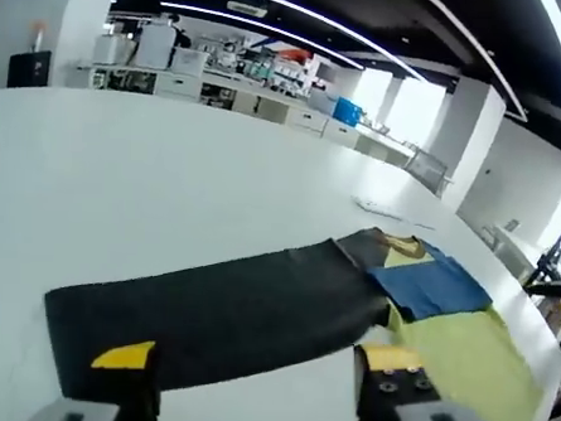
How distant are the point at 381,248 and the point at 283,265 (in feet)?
0.634

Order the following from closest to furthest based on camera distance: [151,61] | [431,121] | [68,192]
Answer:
[68,192], [151,61], [431,121]

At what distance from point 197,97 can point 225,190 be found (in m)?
2.032

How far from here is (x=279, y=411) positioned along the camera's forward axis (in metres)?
0.140

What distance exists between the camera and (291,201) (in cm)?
42.5

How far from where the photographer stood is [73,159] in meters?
0.307

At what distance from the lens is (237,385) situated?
0.484 ft

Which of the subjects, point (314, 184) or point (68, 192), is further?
point (314, 184)

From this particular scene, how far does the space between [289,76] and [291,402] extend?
670.2cm

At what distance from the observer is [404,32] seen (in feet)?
12.286

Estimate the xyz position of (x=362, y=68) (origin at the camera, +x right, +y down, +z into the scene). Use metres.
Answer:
(2.464, -4.173, 6.741)

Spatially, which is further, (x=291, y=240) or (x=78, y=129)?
(x=78, y=129)

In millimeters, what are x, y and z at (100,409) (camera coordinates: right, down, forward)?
(-50, 55, 46)

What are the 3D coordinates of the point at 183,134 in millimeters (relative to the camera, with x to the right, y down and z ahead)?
(-207, -170, 536)

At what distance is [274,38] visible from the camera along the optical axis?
19.680 ft

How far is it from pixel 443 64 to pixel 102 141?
19.471 feet

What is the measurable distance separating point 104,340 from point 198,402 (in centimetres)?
7.6

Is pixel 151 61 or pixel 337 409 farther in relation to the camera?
pixel 151 61

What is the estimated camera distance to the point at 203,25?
5329mm

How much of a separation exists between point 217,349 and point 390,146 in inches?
134.76

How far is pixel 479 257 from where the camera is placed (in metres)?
0.630

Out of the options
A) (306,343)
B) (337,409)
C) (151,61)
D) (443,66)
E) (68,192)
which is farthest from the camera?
(443,66)

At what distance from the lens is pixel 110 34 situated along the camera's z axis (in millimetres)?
1511
